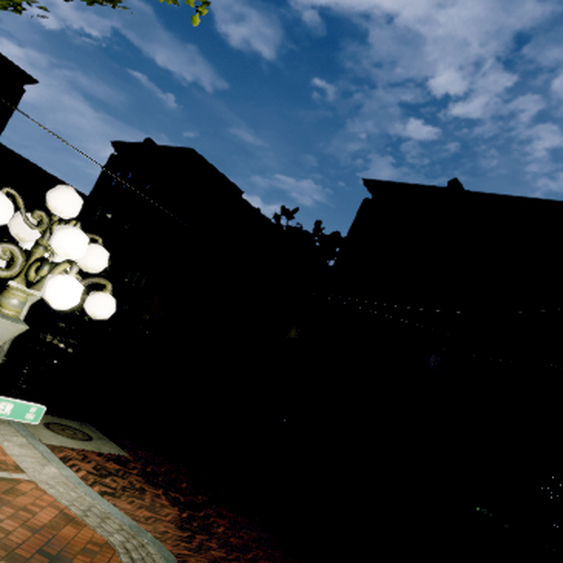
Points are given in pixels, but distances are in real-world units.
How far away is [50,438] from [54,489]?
3110 millimetres

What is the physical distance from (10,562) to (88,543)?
1290mm

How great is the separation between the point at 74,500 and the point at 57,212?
5.53 meters

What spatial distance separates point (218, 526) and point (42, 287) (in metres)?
7.19

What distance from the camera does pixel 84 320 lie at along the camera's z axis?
38671 mm

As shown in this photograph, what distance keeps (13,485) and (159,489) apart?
3255 mm

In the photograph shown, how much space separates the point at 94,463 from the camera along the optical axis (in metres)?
10.3

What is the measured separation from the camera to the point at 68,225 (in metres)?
3.88

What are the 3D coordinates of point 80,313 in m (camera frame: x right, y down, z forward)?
(-14.28, 2.79, 38.87)

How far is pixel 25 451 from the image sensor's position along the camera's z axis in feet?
29.9

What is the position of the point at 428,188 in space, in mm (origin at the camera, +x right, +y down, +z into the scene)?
(7827, -4659, 25712)

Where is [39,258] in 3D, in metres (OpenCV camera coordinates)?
(-1.75, -0.12, 4.03)

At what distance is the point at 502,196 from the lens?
75.1ft

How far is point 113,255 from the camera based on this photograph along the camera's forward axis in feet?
132

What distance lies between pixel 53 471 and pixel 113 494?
1085 mm

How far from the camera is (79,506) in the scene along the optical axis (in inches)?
301

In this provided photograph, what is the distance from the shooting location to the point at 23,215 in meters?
4.06

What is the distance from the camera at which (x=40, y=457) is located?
9.08 meters
